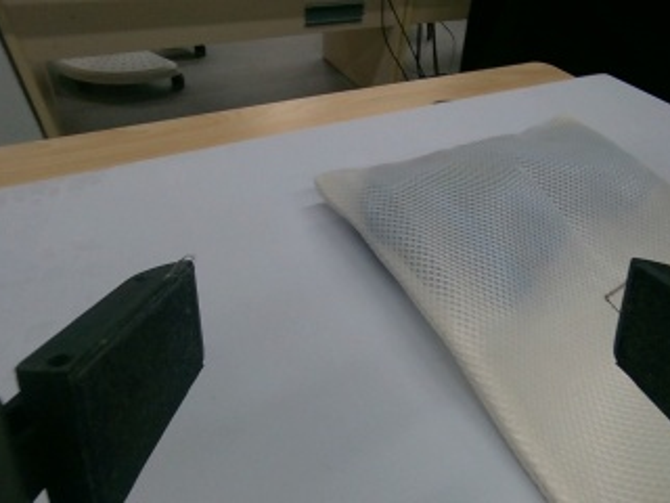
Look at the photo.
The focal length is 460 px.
[request] Who's closer to the camera, pixel 660,418 or the bag near 543,242?
Options: pixel 660,418 | the bag near 543,242
[reply] pixel 660,418
[request] Who's closer to the camera, pixel 141,307 or pixel 151,116?
Options: pixel 141,307 | pixel 151,116
[reply] pixel 141,307
[request] Who's closer to the camera, pixel 283,474 or pixel 17,63?
Options: pixel 283,474 | pixel 17,63
[reply] pixel 283,474
[request] Who's closer to the camera, pixel 42,84 or pixel 367,26?
Options: pixel 367,26 | pixel 42,84
[reply] pixel 42,84
